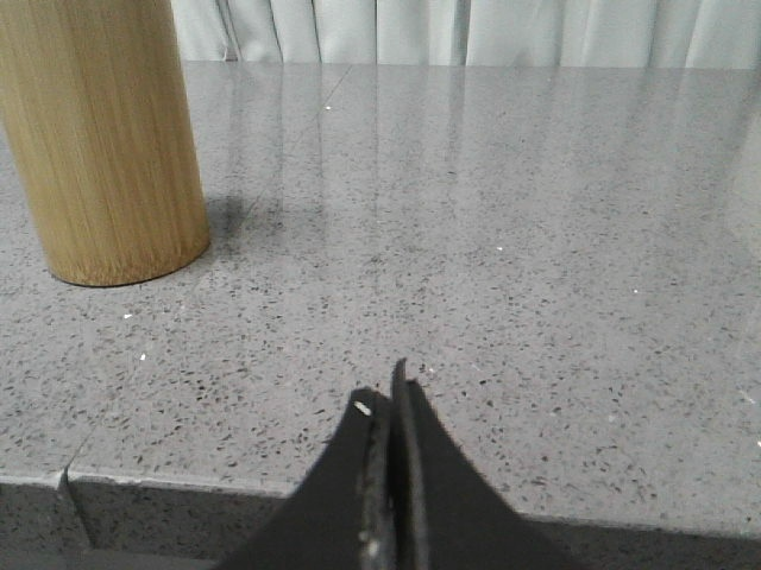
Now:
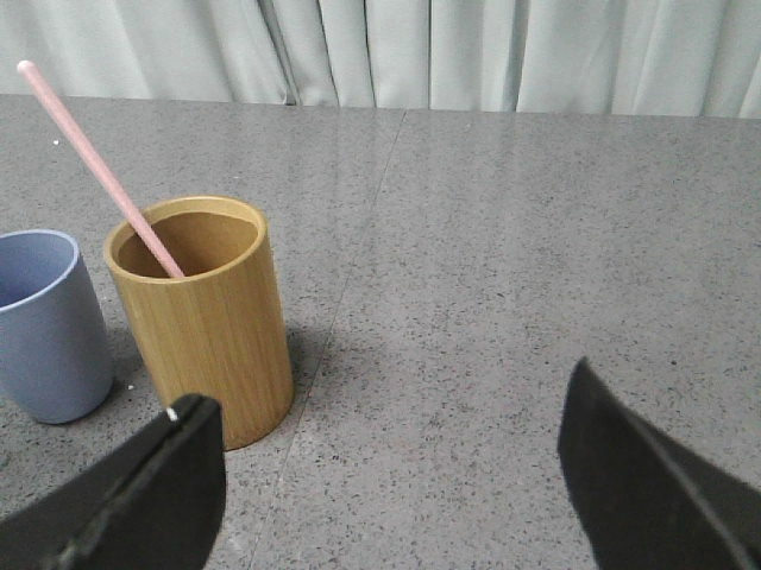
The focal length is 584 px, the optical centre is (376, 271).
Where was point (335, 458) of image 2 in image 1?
[255, 289]
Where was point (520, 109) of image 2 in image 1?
[469, 63]
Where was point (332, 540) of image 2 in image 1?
[243, 354]
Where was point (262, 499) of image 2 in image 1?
[156, 323]
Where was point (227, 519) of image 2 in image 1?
[108, 341]
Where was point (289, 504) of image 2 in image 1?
[191, 326]
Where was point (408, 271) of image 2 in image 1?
[350, 159]
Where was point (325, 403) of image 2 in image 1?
[246, 249]
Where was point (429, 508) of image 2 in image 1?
[368, 324]
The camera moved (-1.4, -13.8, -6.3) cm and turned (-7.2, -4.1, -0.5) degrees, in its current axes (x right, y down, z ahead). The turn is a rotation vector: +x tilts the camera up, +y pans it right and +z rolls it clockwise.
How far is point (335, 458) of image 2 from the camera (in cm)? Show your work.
In image 1: (255, 289)
Lens distortion: small
Without the rotation = (255, 289) rotated by (7.2, 4.1, 0.5) degrees = (298, 215)
Parallax in y = 215 - 458 = -243 px
Pixels from centre = 215 - 271 = -56 px
Depth = (focal length × move down - pixels from centre × move ahead) / parallax = (584 × (-13.8) - (-56) × (-6.3)) / (-243) = (-8059.2 - 352.8) / (-243) = -8412 / (-243) = 34.6 cm
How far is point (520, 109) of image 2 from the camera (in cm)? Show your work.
In image 1: (469, 63)
Lens distortion: small
Without the rotation = (469, 63) rotated by (7.2, 4.1, 0.5) degrees = (521, -27)
Parallax in y = -27 - 109 = -136 px
Pixels from centre = -27 - 271 = -298 px
Depth = (focal length × move down - pixels from centre × move ahead) / parallax = (584 × (-13.8) - (-298) × (-6.3)) / (-136) = (-8059.2 - 1877.4) / (-136) = -9936.6 / (-136) = 73.1 cm
